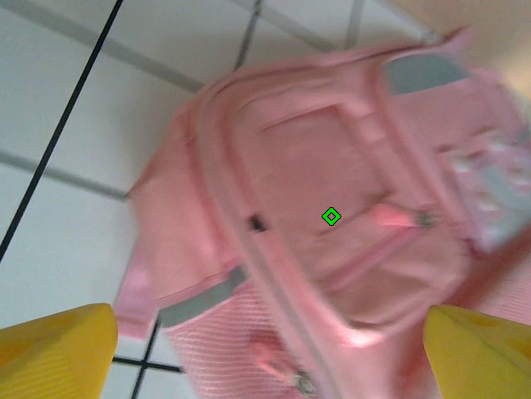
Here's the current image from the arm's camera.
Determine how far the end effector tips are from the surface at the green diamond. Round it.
11 cm

